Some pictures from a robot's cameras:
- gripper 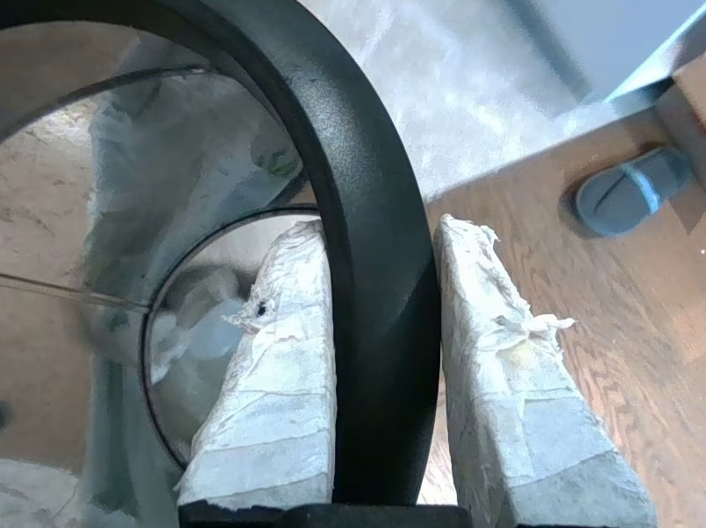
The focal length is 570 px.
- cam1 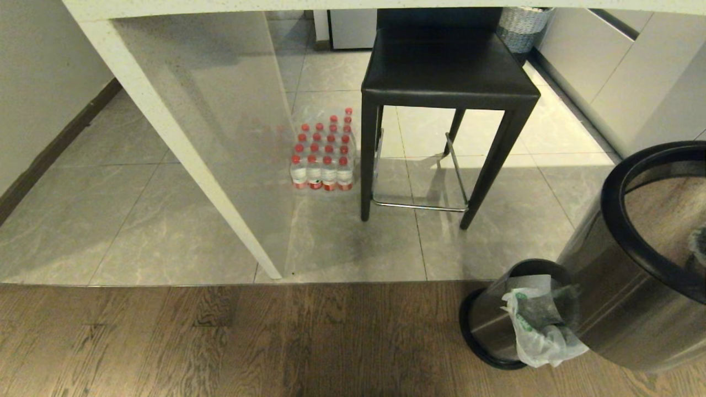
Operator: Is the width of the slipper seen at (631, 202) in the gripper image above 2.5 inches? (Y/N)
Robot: Y
